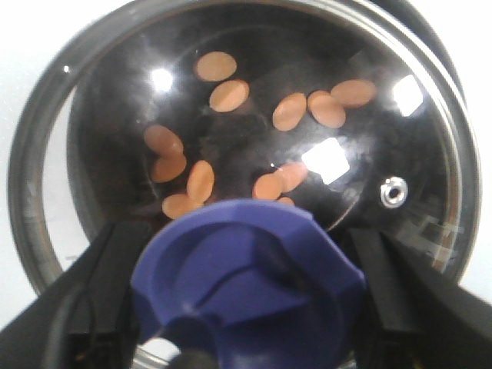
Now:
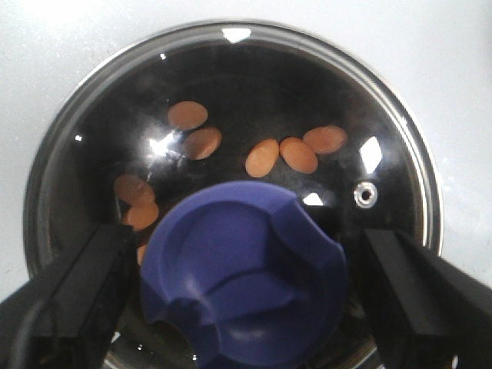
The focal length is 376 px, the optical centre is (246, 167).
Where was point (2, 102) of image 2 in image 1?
[35, 52]
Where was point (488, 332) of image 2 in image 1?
on the gripper
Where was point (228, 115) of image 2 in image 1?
[256, 67]
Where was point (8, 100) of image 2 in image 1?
[41, 50]
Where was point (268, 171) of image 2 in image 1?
[295, 126]
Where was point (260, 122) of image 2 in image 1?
[288, 75]
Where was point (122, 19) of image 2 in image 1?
out of view
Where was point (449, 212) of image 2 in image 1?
hidden
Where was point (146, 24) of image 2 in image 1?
out of view
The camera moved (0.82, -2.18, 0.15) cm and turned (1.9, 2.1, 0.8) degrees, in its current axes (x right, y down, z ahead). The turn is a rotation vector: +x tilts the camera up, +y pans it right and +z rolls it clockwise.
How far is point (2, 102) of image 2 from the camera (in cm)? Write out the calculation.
Match in image 1: (35, 52)
Lens distortion: small
Corrected for the turn = (35, 52) rotated by (-1.9, -2.1, -0.8) degrees = (17, 66)
Shift in y = 66 - 102 = -36 px
Pixels from centre = 66 - 167 = -101 px
Depth = (focal length * move down - pixels from centre * move ahead) / shift = (376 * (-2.18) - (-101) * 0.15) / (-36) = (-819.68 - (-15.15)) / (-36) = -804.53 / (-36) = 22.3 cm
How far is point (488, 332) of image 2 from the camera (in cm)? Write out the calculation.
Match in image 1: it moves with the camera, so can't triangulate
Depth ≈ 6.5 cm
